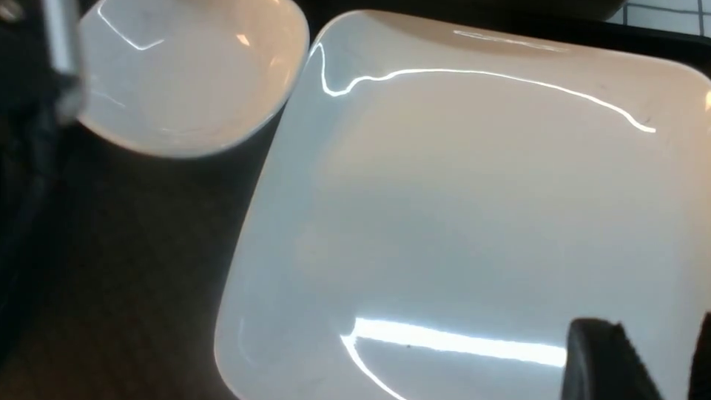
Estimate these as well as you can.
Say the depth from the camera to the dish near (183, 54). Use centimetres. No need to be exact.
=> It's about 41 cm away.
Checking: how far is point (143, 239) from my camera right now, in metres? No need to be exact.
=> It's roughly 0.36 m from the lens.
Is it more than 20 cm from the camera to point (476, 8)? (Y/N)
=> Y
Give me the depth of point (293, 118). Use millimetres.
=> It's 378 mm away.
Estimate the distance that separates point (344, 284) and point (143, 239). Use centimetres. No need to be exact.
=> approx 11 cm
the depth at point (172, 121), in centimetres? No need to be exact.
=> It's roughly 39 cm from the lens.
